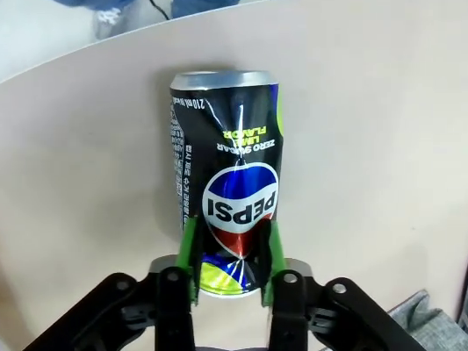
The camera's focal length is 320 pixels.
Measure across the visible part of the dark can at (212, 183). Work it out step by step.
Actual size ≈ 4.9 cm
Edges: (177, 184), (278, 182)
Size in the image = √((278 - 177)² + (184 - 182)²) = 101 px
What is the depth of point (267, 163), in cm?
14.2
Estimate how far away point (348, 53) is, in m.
0.187
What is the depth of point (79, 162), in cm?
17.3
